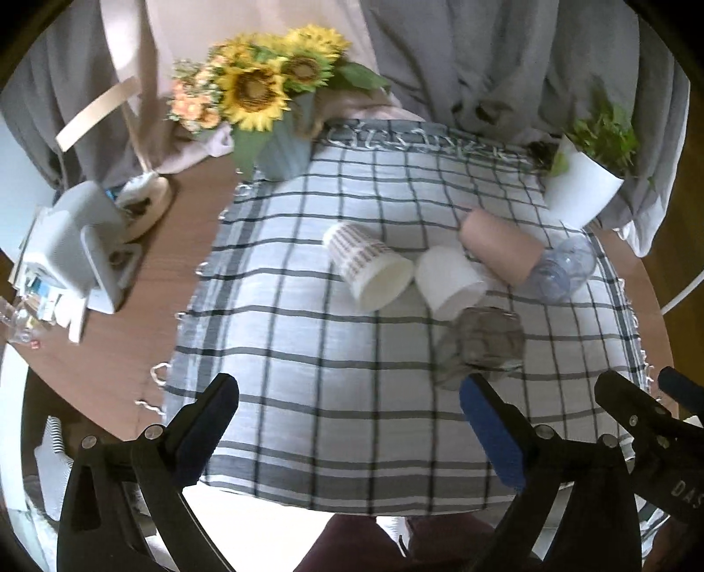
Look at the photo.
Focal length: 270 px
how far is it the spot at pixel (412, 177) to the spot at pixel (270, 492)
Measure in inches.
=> 19.8 inches
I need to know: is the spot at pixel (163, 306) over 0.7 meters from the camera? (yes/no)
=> no
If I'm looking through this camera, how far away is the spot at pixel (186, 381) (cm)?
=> 27.2 centimeters
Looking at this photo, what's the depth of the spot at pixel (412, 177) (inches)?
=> 17.1 inches
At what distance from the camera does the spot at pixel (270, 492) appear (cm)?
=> 21.3 centimeters
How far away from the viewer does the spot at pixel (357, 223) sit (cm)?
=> 38.0 centimeters
